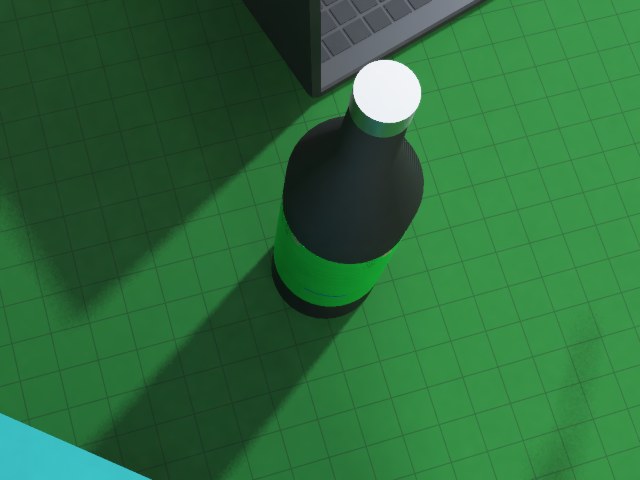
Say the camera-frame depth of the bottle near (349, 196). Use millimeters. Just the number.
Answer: 515
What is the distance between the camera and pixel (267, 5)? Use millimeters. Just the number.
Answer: 713
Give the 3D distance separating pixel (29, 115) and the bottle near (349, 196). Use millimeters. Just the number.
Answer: 332
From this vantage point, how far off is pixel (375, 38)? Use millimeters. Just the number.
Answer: 775
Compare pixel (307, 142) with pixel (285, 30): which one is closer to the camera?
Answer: pixel (307, 142)
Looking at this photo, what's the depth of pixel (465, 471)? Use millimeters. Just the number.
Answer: 701
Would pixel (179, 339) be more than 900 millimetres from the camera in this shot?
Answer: No
